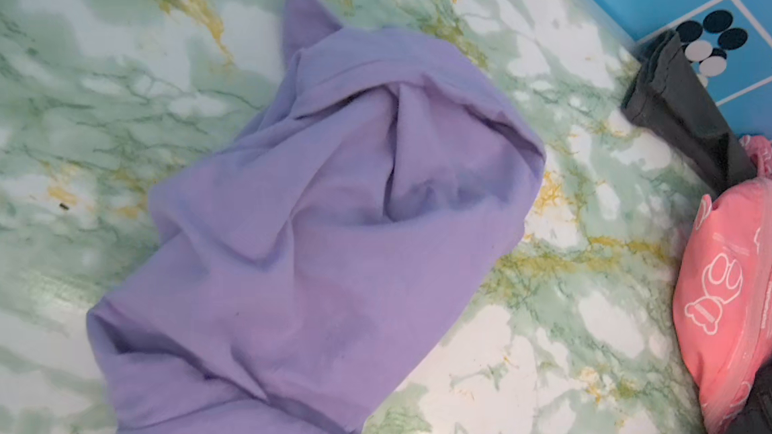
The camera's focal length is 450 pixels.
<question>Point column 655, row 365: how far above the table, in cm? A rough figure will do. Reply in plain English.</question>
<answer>Relative to the table, the height of point column 655, row 365 is 0 cm.</answer>
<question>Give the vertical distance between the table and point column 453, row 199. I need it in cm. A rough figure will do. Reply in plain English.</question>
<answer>Measured up from the table, point column 453, row 199 is at 6 cm.</answer>
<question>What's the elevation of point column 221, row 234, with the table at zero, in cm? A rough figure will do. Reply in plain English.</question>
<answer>Relative to the table, the height of point column 221, row 234 is 6 cm.</answer>
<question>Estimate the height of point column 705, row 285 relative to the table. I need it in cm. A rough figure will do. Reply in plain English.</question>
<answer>Measured up from the table, point column 705, row 285 is at 4 cm.</answer>
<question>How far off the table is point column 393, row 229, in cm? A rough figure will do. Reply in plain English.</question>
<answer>Measured up from the table, point column 393, row 229 is at 7 cm.</answer>
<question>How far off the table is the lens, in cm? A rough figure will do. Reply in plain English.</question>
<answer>The lens's height over the table is 29 cm.</answer>
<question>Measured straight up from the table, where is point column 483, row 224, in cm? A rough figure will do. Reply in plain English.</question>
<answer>Relative to the table, the height of point column 483, row 224 is 6 cm.</answer>
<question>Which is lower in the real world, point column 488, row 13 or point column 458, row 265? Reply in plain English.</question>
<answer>The one that's lower is point column 488, row 13.</answer>
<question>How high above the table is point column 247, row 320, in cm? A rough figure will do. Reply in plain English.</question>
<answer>Relative to the table, the height of point column 247, row 320 is 6 cm.</answer>
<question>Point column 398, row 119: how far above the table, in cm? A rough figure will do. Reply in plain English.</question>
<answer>Measured up from the table, point column 398, row 119 is at 7 cm.</answer>
